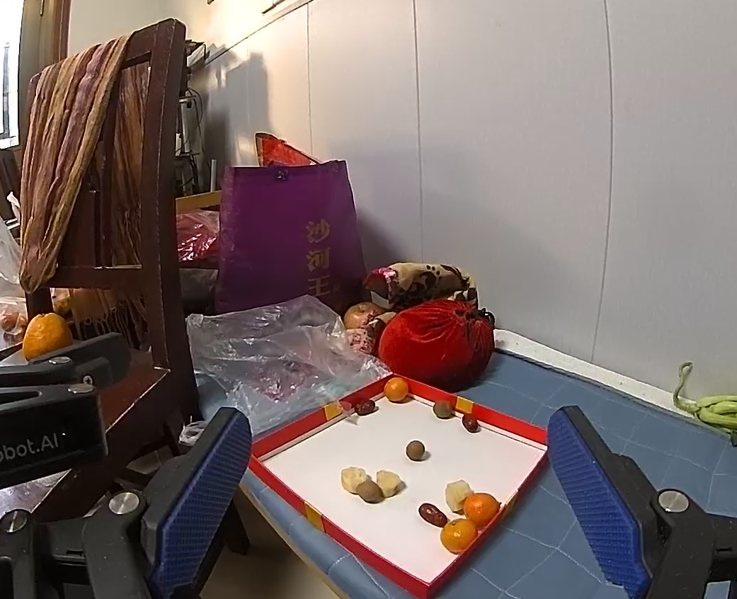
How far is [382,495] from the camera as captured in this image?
42.2 centimetres

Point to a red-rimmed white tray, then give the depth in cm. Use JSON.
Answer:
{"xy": [336, 439], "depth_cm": 52.6}

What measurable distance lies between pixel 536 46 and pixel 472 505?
2.111 ft

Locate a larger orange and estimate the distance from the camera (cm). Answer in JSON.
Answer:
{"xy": [47, 335], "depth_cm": 51.5}

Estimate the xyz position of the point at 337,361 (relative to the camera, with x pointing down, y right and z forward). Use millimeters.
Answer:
(91, -46, 639)

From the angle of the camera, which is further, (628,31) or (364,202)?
(364,202)

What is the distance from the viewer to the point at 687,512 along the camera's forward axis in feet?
0.213

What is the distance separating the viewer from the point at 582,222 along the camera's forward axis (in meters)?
0.600

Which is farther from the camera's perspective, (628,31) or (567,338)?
(567,338)

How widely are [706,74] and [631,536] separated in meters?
0.597

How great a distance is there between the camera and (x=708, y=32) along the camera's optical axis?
35.0 centimetres

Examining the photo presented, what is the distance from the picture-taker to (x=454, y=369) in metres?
0.608

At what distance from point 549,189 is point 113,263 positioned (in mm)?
680

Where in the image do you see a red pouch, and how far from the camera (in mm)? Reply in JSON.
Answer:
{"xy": [437, 341], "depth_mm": 621}

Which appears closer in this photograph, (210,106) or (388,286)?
(388,286)

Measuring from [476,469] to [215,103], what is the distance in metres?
1.650

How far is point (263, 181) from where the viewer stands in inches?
25.90

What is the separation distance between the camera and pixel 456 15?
650 mm

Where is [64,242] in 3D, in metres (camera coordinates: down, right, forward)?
(-0.088, -0.490, 0.570)

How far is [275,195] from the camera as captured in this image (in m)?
0.668
